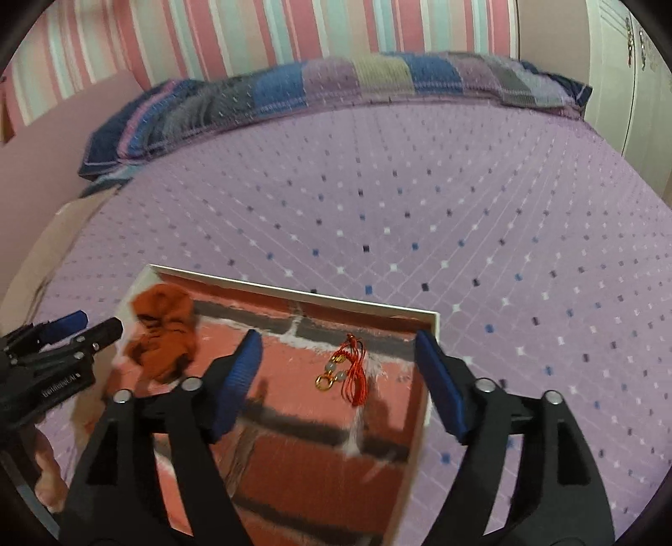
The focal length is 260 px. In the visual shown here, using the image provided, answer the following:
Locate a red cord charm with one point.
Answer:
(346, 370)

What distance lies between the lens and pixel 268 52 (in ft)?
3.210

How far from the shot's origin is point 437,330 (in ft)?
0.551

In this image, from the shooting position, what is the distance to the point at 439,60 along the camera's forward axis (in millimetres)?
605

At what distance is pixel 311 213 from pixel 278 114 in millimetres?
539

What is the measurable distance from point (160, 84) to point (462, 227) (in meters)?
1.643

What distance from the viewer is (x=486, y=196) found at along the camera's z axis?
1.005 ft

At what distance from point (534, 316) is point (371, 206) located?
0.228 meters

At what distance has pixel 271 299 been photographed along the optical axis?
230 mm

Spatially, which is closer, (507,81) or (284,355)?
(284,355)

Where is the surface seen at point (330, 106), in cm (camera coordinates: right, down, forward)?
(-1.5, -47.1, 65.5)

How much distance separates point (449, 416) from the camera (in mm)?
69

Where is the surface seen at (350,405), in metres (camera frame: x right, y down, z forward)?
(0.011, 0.102, 0.173)

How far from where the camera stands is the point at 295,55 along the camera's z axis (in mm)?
1001

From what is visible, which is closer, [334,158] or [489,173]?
[489,173]

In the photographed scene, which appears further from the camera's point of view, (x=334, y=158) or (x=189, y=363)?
(x=334, y=158)

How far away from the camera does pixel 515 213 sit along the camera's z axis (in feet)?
0.914

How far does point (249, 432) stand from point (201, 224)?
1.021ft
